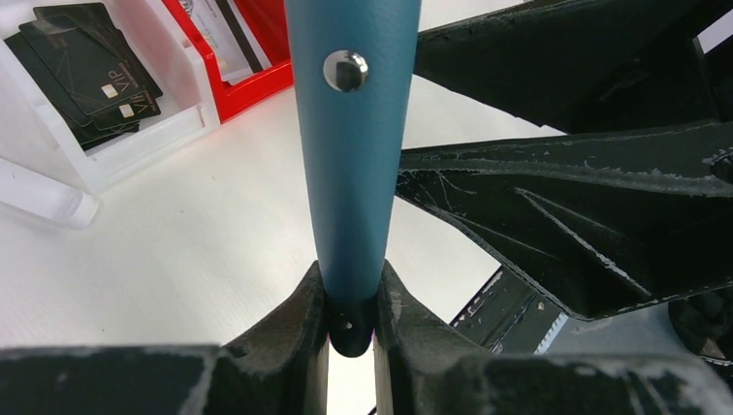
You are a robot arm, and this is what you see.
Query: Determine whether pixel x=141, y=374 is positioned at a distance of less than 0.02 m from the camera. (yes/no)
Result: No
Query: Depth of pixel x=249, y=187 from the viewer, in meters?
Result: About 0.409 m
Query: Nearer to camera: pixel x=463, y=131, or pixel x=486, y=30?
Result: Pixel x=486, y=30
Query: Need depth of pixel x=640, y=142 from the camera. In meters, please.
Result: About 0.095 m
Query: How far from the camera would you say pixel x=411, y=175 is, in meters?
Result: About 0.116 m
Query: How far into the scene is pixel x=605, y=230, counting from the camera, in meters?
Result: About 0.118 m
